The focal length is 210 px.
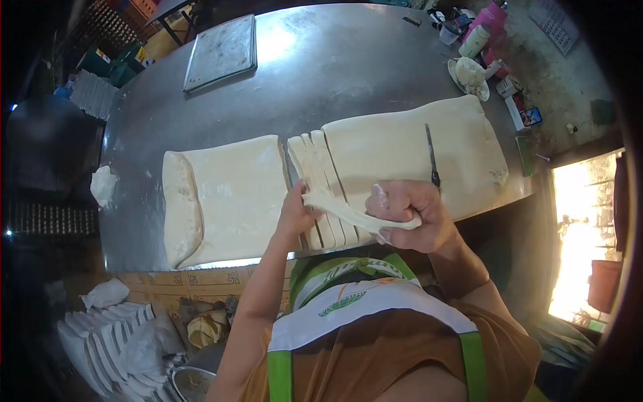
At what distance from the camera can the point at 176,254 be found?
0.575m

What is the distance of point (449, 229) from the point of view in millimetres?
221

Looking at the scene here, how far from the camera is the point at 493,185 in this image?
59.1 centimetres

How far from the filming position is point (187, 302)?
1433 mm

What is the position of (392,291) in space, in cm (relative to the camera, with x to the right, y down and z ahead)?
(9.3, 10.6, 22.2)

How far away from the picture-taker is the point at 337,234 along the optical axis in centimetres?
58.2

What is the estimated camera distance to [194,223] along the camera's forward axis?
58.3cm

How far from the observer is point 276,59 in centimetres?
66.4

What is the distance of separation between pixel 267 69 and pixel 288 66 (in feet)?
0.279

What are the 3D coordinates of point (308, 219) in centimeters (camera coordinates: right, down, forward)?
(-1.8, 4.1, 55.3)

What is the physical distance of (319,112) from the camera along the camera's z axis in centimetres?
64.5

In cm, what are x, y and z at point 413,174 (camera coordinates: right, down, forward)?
(30.2, -9.2, 57.7)

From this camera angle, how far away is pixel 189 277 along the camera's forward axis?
1467 mm

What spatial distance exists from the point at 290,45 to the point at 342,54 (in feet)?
0.742

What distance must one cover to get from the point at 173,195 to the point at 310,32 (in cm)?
84.6
